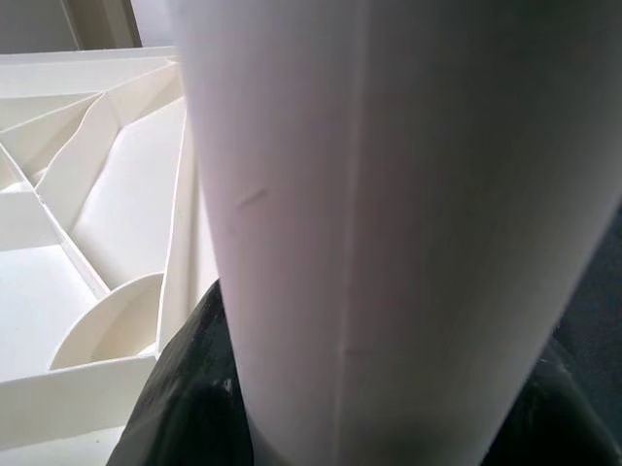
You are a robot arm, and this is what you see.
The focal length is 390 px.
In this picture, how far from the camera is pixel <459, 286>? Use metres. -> 0.050
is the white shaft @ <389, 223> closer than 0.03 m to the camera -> no
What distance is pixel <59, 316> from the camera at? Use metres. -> 0.162
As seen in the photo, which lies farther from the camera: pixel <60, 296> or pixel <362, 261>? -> pixel <60, 296>
